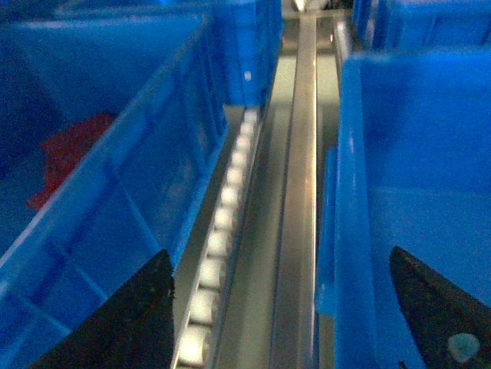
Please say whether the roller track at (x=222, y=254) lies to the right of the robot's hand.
No.
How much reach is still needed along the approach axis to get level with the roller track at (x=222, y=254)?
Around 18.6 cm.
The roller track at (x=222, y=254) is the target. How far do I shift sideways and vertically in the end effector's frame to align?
Left: 4.1 cm / down: 16.5 cm.
